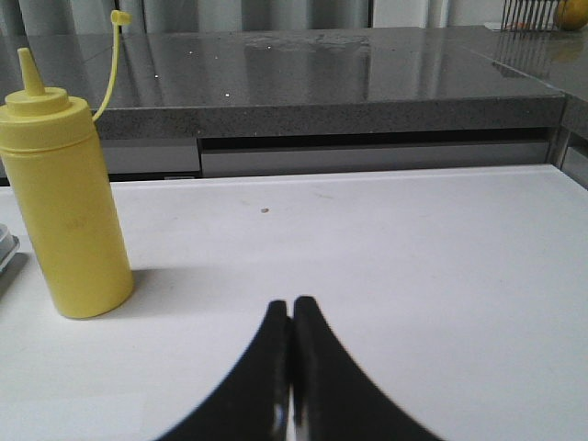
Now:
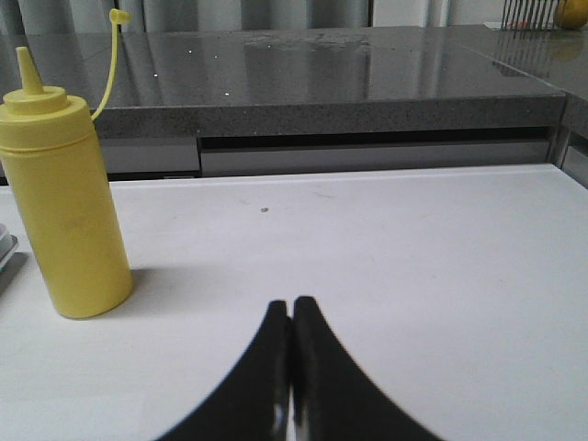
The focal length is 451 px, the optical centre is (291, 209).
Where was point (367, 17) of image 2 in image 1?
[368, 18]
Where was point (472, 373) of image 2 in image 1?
[472, 373]
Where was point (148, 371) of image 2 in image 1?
[149, 371]
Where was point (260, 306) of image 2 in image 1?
[260, 306]
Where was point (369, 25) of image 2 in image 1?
[369, 26]
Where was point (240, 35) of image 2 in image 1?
[240, 36]
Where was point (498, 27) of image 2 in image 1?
[498, 28]
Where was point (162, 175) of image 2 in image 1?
[162, 176]
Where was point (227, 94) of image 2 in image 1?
[227, 95]
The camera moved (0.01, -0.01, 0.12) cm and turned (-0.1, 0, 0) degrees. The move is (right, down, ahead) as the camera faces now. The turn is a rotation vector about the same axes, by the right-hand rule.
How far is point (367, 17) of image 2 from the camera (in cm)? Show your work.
In image 1: (368, 18)
Lens distortion: small
With the camera's turn undone = (368, 18) rotated by (0.1, 0, 0) degrees = (368, 17)
Parallax in x = 368 - 367 = 1 px, too small to triangulate
Depth by eye ~ 108.4 cm
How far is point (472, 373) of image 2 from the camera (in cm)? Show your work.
In image 1: (472, 373)
Lens distortion: small
With the camera's turn undone = (472, 373) rotated by (0.1, 0, 0) degrees = (472, 372)
Parallax in y = 372 - 373 = -1 px, too small to triangulate
Depth by eye ~ 30.9 cm
